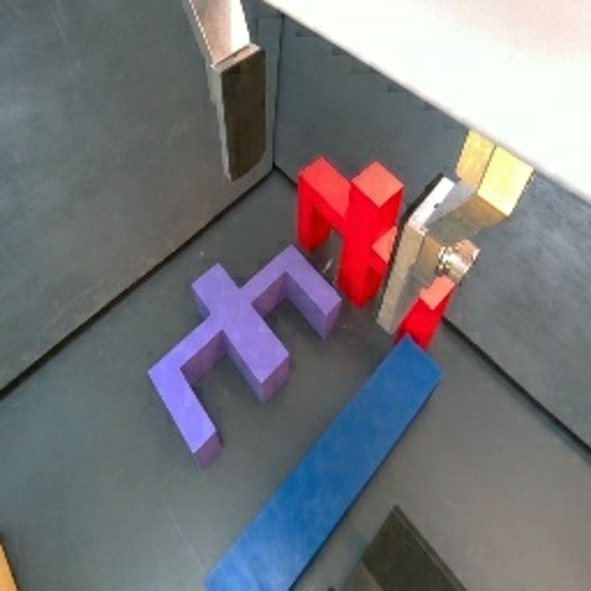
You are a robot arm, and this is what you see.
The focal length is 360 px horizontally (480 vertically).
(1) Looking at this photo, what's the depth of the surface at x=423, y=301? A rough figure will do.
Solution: 28 centimetres.
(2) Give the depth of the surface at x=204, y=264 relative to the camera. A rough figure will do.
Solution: 38 centimetres.
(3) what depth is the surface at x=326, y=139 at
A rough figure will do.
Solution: 40 centimetres.
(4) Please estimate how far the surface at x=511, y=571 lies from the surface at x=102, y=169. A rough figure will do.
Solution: 42 centimetres.
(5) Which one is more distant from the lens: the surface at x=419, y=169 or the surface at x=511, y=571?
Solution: The surface at x=419, y=169.
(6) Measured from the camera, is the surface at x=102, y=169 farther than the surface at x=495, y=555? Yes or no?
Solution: Yes.
